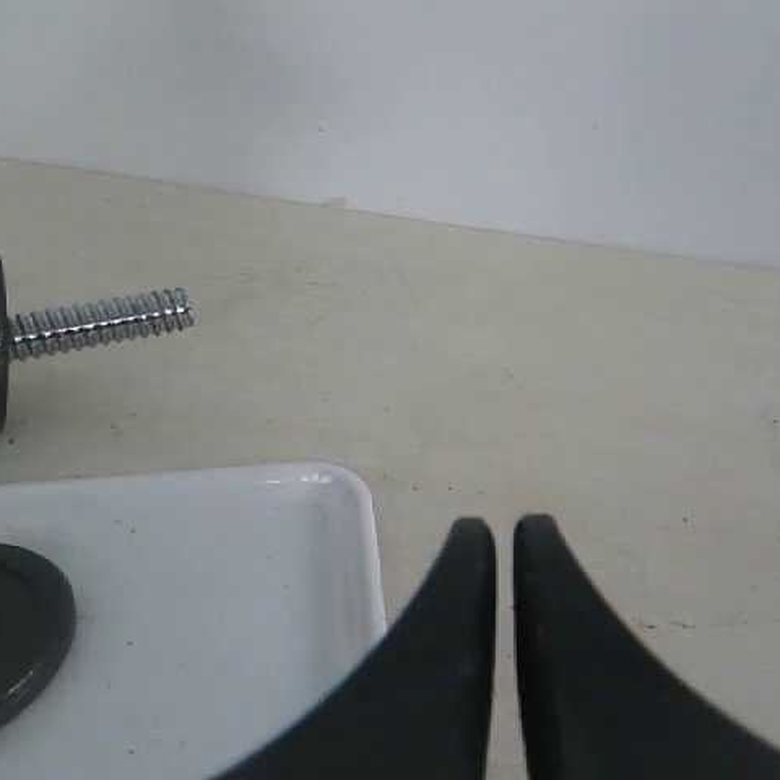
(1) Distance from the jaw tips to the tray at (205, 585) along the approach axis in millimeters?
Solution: 185 mm from the fingertips.
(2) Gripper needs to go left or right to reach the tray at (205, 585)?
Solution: Left, no doubt.
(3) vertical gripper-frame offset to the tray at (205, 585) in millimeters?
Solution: Looks like 135 mm down.
